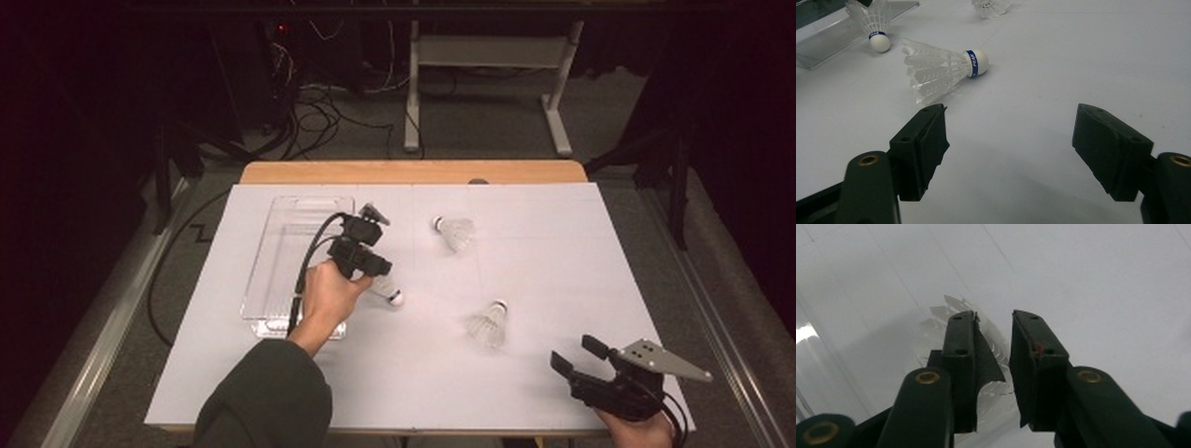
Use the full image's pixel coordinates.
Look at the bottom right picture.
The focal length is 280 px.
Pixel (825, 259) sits 156 mm from the camera.
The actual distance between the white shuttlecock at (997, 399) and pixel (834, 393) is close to 90 mm.
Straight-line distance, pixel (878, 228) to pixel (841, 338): 69 mm.
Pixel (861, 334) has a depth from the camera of 152 mm.
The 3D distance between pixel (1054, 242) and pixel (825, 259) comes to 138 mm.
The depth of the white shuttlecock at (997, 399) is 161 mm.
